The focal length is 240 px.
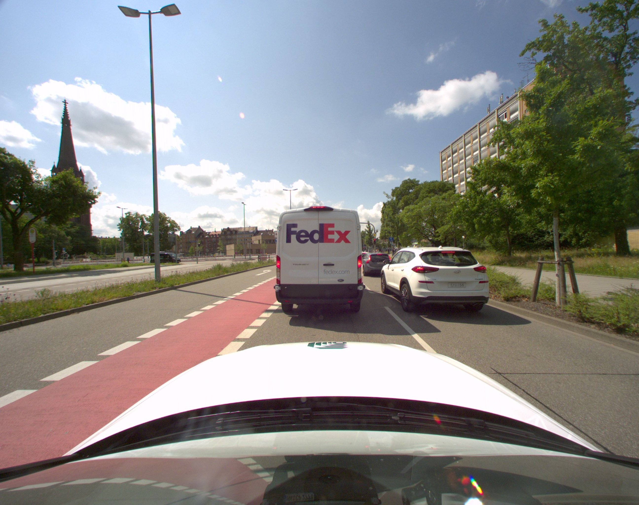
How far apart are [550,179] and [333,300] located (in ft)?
17.3

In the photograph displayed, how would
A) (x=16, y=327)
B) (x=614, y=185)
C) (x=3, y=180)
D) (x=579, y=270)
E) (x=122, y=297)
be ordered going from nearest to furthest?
(x=16, y=327)
(x=122, y=297)
(x=579, y=270)
(x=614, y=185)
(x=3, y=180)

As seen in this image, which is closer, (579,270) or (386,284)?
(386,284)

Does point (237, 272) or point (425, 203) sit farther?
point (425, 203)

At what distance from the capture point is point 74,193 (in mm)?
23438

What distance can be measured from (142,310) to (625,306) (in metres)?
10.2

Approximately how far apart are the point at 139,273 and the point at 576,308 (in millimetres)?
27749

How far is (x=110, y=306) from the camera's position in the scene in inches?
267

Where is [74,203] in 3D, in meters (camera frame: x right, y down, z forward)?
(-24.48, -4.65, 23.46)

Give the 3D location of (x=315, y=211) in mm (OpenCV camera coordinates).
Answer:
(-185, -885, 5409)

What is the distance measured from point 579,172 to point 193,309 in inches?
375

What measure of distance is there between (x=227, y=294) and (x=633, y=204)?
19.3 meters

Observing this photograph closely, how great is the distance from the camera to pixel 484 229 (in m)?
17.2

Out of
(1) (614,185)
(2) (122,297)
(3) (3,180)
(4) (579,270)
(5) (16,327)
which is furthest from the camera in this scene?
(3) (3,180)

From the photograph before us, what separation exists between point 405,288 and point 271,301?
397 centimetres

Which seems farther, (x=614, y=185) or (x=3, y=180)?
(x=3, y=180)

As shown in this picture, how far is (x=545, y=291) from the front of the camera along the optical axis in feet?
22.2

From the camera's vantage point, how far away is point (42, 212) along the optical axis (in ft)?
73.6

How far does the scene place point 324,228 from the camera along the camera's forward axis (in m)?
5.35

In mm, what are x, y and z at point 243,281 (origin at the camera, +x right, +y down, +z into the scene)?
(-4211, 1564, 12473)

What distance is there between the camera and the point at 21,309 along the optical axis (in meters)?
5.73

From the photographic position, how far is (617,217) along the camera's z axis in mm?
12336

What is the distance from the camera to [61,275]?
18.6m
